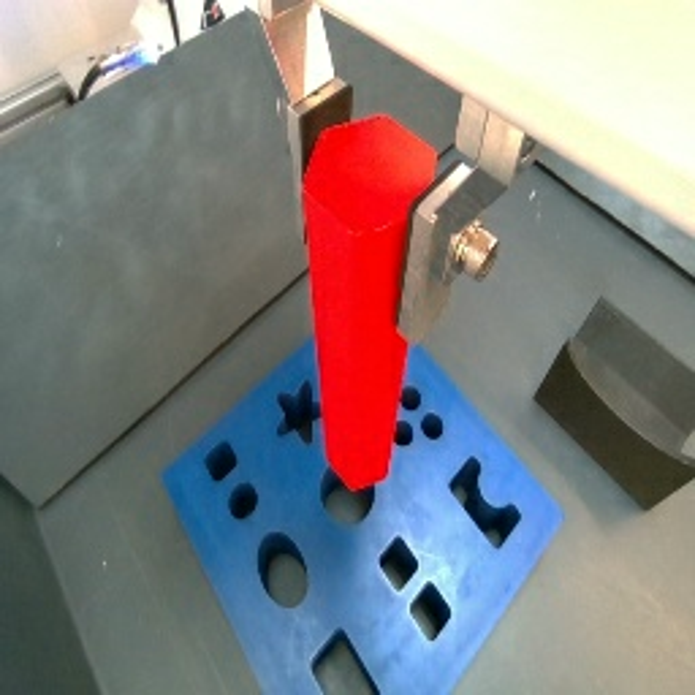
Locate the blue block and estimate the distance from the camera (inches). Not visible? Then just say n/a. Answer: <367, 547>, 12.6 inches
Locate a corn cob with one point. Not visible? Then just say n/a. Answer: n/a
At which pixel can you see the red bar, and how far away, in inches? Not visible? Then just say n/a. Answer: <354, 308>, 5.5 inches
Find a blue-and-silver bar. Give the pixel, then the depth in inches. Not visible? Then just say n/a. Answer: n/a
